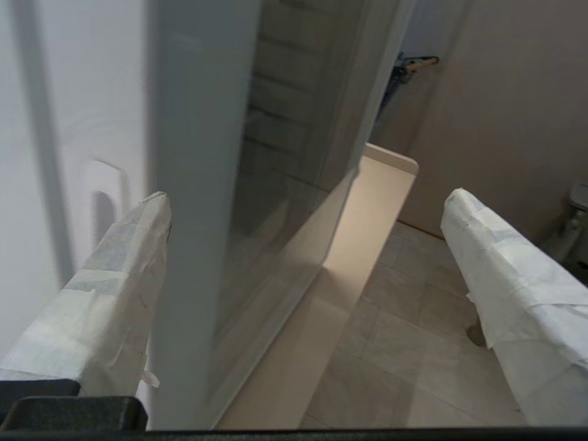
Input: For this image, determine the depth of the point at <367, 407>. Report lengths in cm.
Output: Approximately 154.1 centimeters
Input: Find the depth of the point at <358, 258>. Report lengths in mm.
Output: Approximately 642 millimeters
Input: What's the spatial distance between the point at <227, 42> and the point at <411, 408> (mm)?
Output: Approximately 1724 millimeters
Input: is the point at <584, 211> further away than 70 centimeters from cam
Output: Yep
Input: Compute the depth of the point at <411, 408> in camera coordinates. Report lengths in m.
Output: Approximately 1.588 meters
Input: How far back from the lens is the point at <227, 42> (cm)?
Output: Approximately 14.5 centimeters
